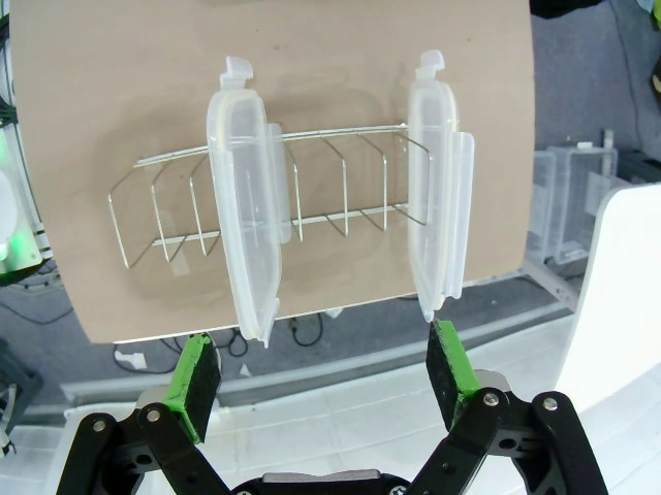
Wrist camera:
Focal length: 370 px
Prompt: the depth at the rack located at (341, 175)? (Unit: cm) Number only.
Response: 38.7

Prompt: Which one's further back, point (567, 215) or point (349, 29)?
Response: point (567, 215)

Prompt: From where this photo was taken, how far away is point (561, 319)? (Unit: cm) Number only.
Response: 181.7

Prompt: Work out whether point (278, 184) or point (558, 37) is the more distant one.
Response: point (558, 37)

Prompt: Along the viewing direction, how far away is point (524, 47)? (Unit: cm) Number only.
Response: 36.1

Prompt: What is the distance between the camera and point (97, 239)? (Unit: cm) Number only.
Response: 35.9

